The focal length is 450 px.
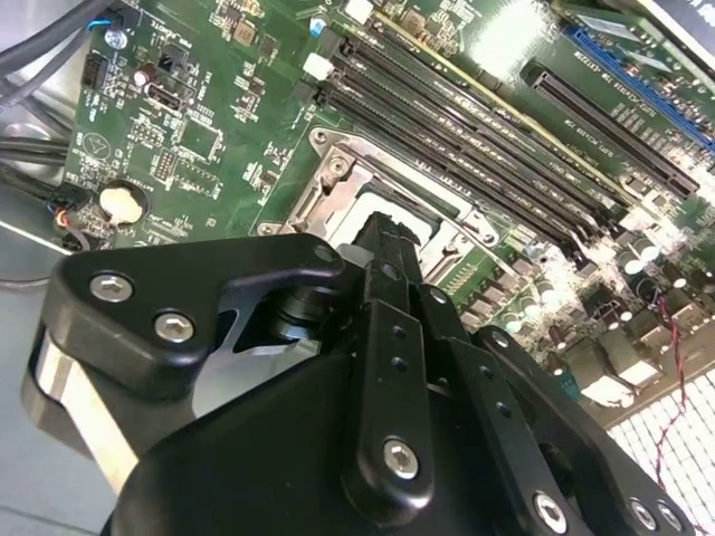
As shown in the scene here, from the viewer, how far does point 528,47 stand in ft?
0.54

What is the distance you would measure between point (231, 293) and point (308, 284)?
2.2 cm

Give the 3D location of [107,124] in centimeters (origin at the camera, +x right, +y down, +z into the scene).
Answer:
(-10.9, -6.2, 19.3)

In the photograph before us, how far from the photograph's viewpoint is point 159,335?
6.7cm

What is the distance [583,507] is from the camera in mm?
82

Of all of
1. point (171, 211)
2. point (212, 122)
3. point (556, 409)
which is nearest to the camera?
point (556, 409)

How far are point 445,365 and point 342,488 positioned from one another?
4.2cm

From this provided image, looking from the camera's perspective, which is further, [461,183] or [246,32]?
[461,183]

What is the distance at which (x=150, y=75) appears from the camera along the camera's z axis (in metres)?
0.17

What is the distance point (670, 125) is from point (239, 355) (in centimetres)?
19.1

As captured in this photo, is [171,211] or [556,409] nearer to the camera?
[556,409]

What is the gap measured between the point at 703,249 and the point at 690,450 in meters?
0.10

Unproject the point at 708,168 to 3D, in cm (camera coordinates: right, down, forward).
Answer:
(15.3, -4.2, 18.9)

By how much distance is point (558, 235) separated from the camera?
0.21m

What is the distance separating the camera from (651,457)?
0.707ft

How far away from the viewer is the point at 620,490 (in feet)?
0.26

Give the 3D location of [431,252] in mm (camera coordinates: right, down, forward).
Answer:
(37, -6, 215)

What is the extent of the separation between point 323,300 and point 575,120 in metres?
0.14

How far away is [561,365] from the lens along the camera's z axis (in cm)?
25.3

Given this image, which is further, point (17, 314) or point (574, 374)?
point (574, 374)

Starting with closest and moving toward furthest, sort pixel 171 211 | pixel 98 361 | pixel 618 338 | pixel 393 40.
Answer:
pixel 98 361 → pixel 393 40 → pixel 171 211 → pixel 618 338

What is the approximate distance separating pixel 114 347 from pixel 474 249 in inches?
7.20

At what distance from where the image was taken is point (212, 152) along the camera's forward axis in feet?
0.65
